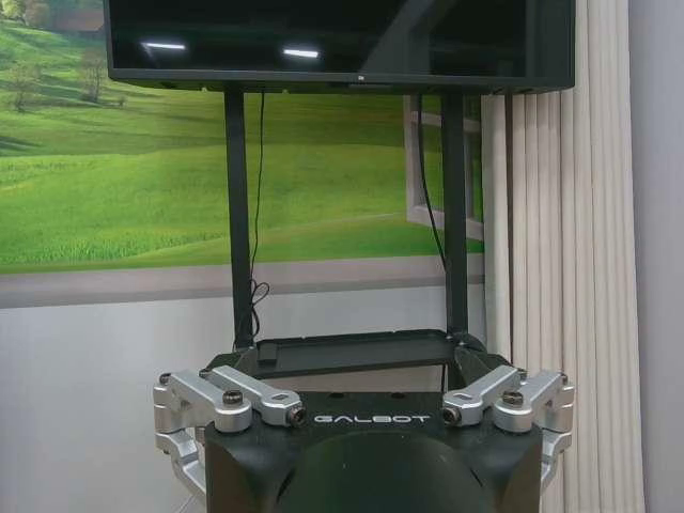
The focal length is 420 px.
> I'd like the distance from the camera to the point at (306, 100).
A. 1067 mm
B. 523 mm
A
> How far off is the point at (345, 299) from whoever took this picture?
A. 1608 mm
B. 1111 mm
B
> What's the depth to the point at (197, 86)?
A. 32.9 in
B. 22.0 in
A
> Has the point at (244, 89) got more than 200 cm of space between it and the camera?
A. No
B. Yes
A
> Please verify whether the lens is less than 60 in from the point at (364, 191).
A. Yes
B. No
A
